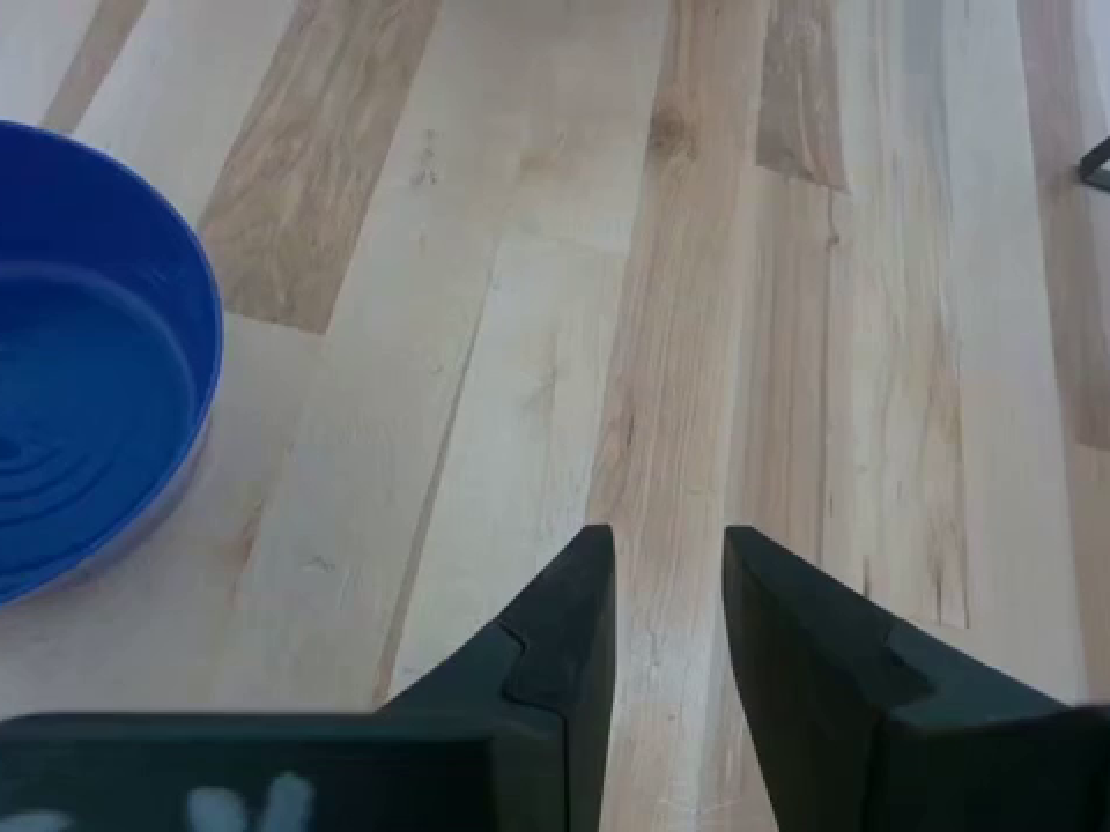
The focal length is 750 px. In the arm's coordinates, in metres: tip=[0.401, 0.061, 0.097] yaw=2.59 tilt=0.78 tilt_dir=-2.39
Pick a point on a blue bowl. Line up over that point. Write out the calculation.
Blue bowl: pixel (35, 292)
Going straight down, the gripper lands at: (537, 629)
Gap right in the image ≈ -0.142 m
Gap up in the image ≈ 0.084 m
Image right, in the arm's axes = (cos(yaw), sin(yaw)) = (cos(2.59), sin(2.59)) = (-0.852, 0.524)
Image up, in the arm's axes = (-sin(yaw), cos(yaw)) = (-0.524, -0.852)
Move = gap right · image right + gap up · image up = -0.142 · (-0.852, 0.524) + 0.084 · (-0.524, -0.852) = (0.077, -0.146) m
Target = tip + move = (0.401, 0.061) + (0.077, -0.146) = (0.478, -0.085) m
Distance to move = √(0.077² + (-0.146)²) = 0.165 m
Lined up already (within 0.02 m)? 0.165 ≥ 0.02, so no
